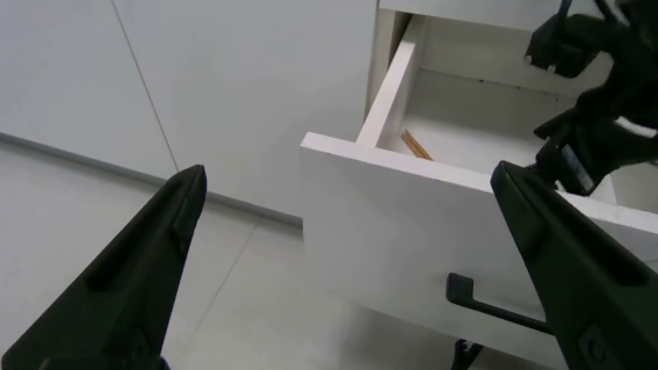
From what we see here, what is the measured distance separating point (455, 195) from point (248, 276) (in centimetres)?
58.1

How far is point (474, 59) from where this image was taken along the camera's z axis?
0.635m

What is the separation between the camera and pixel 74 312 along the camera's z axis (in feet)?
0.235

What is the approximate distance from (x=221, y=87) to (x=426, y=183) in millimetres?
431

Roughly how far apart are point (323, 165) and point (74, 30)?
0.567 metres

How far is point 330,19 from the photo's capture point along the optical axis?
1.538 ft

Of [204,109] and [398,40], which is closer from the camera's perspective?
[398,40]

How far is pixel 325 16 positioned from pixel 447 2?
0.142 meters

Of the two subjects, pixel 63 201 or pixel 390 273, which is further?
pixel 63 201

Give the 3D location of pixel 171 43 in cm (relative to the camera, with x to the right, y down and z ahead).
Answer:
(-23.5, -21.0, 56.8)

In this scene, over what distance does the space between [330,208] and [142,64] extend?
0.470 meters

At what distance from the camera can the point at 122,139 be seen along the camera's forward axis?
0.763 meters

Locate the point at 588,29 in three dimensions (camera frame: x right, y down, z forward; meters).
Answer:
(0.200, -0.119, 0.297)

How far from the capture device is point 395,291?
1.261 feet

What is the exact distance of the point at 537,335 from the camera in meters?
0.348

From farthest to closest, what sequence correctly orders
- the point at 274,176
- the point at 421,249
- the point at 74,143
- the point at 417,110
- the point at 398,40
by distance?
1. the point at 74,143
2. the point at 274,176
3. the point at 417,110
4. the point at 398,40
5. the point at 421,249

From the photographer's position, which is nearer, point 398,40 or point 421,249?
point 421,249

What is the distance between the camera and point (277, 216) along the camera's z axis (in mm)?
846

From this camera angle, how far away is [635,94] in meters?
0.298

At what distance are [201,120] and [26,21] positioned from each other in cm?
32.6

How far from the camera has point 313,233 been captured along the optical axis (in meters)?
0.355

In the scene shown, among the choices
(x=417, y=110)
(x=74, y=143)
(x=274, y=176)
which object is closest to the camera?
(x=417, y=110)

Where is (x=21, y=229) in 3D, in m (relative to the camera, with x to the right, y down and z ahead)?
(-0.685, 0.099, 0.828)
